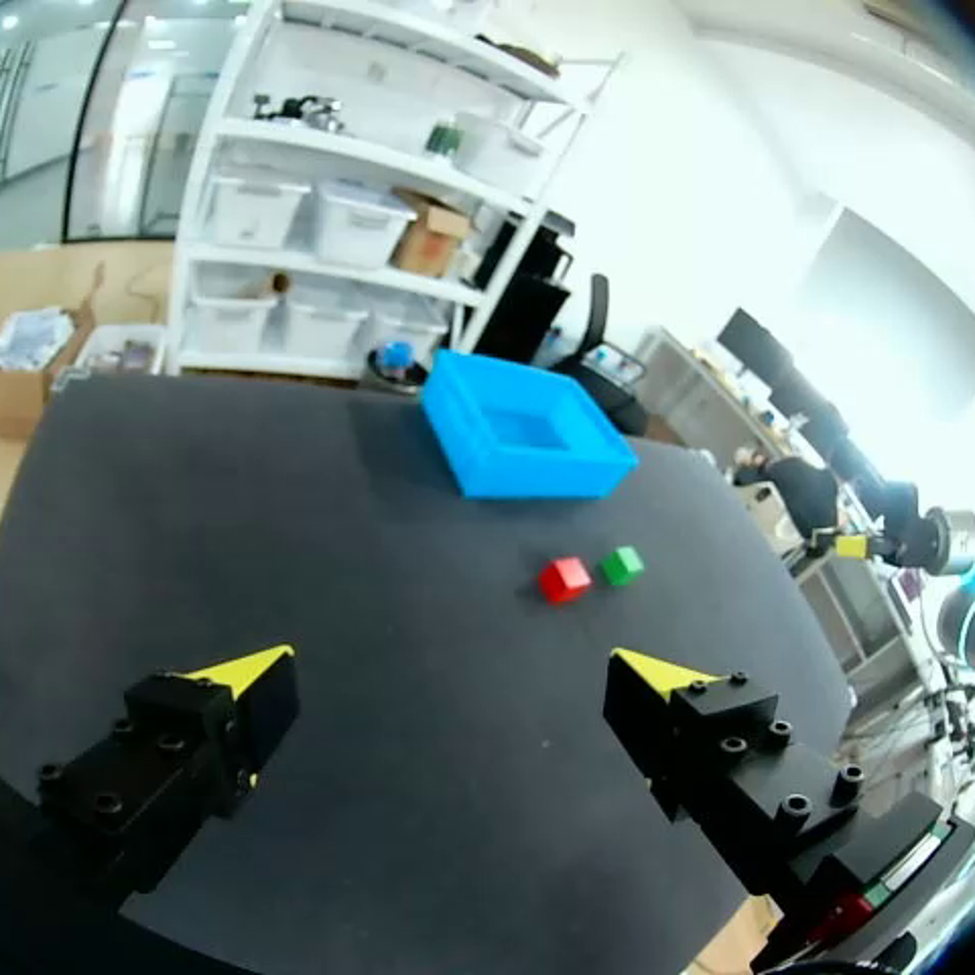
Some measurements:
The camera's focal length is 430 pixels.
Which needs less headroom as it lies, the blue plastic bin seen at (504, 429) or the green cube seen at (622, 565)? It's the green cube.
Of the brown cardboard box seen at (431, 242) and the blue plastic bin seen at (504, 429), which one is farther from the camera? The brown cardboard box, by depth.
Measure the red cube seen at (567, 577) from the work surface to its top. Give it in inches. It's 1.1 inches tall.
